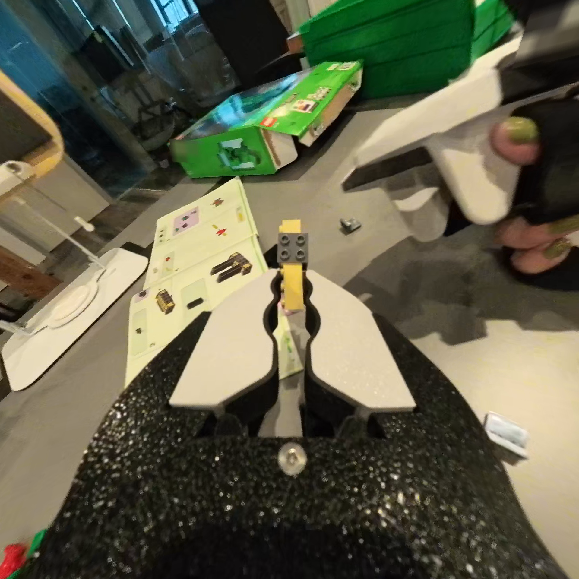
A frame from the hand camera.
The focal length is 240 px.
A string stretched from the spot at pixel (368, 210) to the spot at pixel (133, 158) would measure 170 inches.
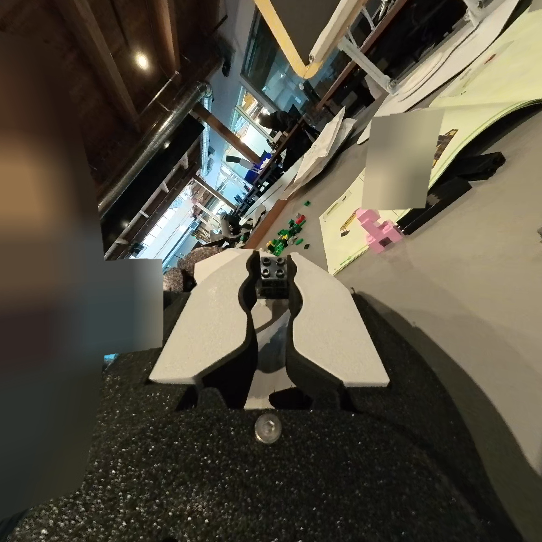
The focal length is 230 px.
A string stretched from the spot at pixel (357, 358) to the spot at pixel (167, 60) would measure 218 inches.
